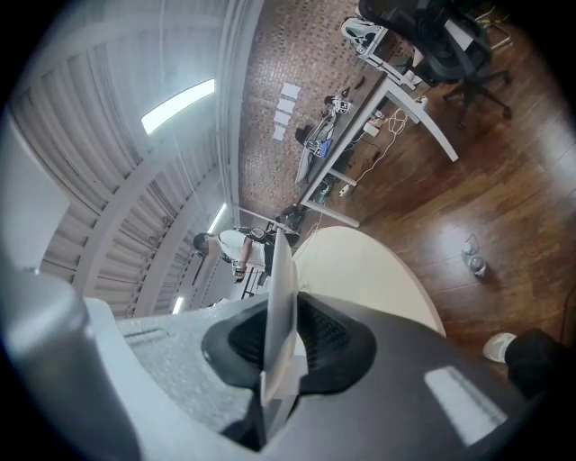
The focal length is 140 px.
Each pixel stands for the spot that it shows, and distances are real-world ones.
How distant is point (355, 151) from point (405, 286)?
8.001ft

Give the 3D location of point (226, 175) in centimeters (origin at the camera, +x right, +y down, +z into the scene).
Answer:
(-173.9, -137.8, 329.7)

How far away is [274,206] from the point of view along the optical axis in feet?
14.512

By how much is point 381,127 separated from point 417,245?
166.0 centimetres

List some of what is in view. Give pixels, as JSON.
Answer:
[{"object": "plate", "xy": [281, 298]}]

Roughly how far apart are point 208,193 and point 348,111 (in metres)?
3.169

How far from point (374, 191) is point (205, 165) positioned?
3426mm

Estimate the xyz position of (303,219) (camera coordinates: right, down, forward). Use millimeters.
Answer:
(335, -213, 3762)

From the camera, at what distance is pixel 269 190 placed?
3848 mm

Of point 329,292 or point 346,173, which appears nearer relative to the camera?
point 329,292

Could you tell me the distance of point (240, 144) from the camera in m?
2.742

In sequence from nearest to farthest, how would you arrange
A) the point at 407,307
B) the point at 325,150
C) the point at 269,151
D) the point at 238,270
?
the point at 407,307 < the point at 325,150 < the point at 238,270 < the point at 269,151

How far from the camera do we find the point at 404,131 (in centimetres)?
98.6

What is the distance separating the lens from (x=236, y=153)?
293.0 centimetres

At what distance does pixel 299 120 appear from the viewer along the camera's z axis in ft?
6.783

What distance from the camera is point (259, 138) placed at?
252.9 cm

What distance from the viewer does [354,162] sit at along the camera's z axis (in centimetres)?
190.0

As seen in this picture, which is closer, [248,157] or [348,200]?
[348,200]
